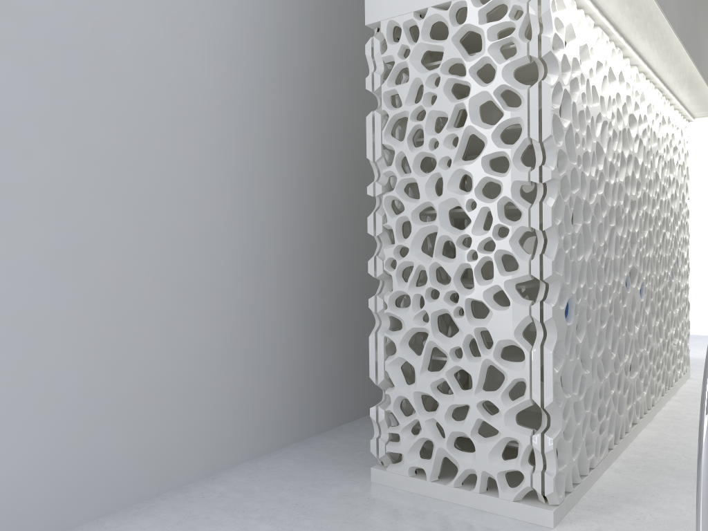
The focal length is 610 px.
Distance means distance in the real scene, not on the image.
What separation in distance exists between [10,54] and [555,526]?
397 centimetres

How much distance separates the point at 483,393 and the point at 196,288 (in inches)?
81.0

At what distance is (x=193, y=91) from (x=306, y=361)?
235 centimetres

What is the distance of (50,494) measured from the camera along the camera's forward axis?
344 centimetres

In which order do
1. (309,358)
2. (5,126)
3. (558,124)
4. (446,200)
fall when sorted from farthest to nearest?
(309,358) > (446,200) > (558,124) > (5,126)

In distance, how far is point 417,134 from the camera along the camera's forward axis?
4021 mm

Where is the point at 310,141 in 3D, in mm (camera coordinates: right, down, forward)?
(-370, -1062, 5248)

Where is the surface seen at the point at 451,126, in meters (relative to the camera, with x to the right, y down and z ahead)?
(0.61, -0.86, 3.82)

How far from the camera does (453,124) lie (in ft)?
12.5

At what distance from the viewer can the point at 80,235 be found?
11.8 ft

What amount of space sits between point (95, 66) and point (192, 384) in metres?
2.13

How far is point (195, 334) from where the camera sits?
426 cm

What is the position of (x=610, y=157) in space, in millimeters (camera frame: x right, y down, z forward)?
(1879, -786, 4485)

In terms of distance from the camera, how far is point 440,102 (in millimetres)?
3819

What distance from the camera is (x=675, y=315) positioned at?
6.69 metres

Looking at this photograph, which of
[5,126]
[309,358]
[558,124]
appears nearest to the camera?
[5,126]

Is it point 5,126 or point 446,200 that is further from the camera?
point 446,200

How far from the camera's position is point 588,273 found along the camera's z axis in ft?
13.3

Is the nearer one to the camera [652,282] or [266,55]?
[266,55]

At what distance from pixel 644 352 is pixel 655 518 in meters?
2.11

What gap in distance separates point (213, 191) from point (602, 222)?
2754 millimetres

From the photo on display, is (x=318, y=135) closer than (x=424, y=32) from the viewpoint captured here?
No

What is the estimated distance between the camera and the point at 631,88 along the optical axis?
499 centimetres
